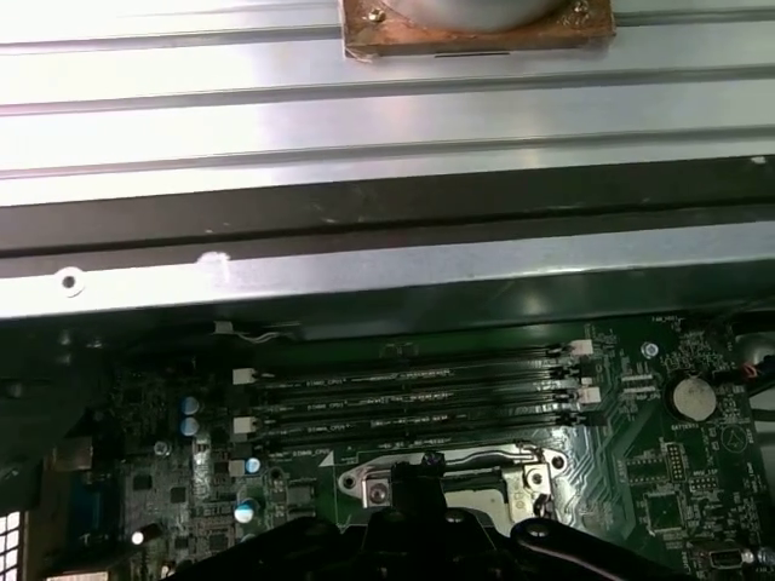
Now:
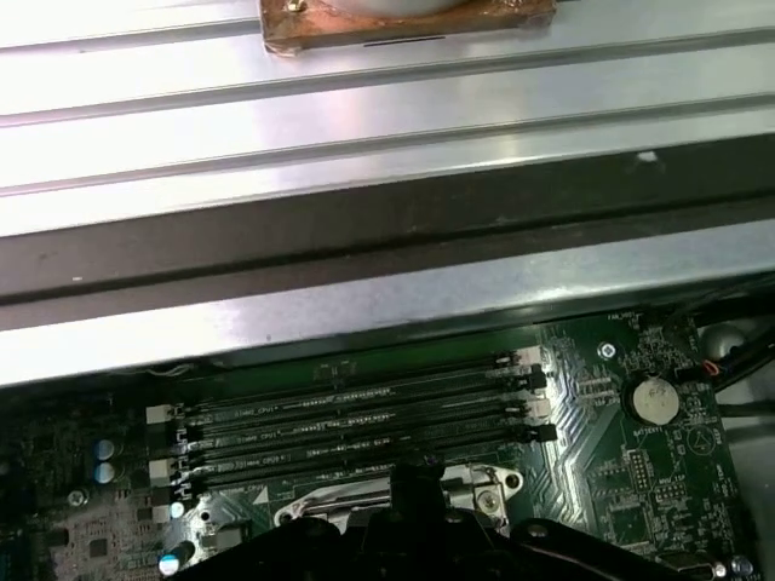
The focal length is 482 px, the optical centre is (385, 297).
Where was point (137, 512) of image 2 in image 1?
[214, 465]
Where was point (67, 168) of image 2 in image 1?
[160, 151]
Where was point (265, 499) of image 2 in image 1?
[331, 462]
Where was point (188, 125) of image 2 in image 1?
[271, 118]
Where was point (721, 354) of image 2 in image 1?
[754, 361]
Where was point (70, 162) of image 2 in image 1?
[163, 146]
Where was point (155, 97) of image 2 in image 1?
[242, 91]
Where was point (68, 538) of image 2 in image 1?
[151, 483]
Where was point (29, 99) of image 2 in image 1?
[130, 87]
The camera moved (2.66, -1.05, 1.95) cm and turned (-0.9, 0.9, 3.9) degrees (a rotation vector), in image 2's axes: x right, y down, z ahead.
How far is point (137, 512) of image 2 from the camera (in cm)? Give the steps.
Same point in image 1: (214, 465)
Lens distortion: small
Corrected for the turn = (214, 465) rotated by (0.9, -0.9, -3.9) degrees = (218, 469)
Disparity in x = 218 − 137 = 81 px
Pixels from centre = 218 − 385 = -167 px
Depth = (focal length × move right − pixels from centre × move ahead) / disparity = (482 × 2.66 − (-167) × 1.95) / 81 = (1282.12 − (-325.65)) / 81 = 1607.77 / 81 = 19.8 cm
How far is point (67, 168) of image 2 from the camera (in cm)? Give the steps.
Same point in image 1: (160, 151)
Lens distortion: small
Corrected for the turn = (160, 151) rotated by (0.9, -0.9, -3.9) degrees = (140, 158)
Disparity in x = 140 − 67 = 73 px
Pixels from centre = 140 − 385 = -245 px
Depth = (focal length × move right − pixels from centre × move ahead) / disparity = (482 × 2.66 − (-245) × 1.95) / 73 = (1282.12 − (-477.75)) / 73 = 1759.87 / 73 = 24.1 cm
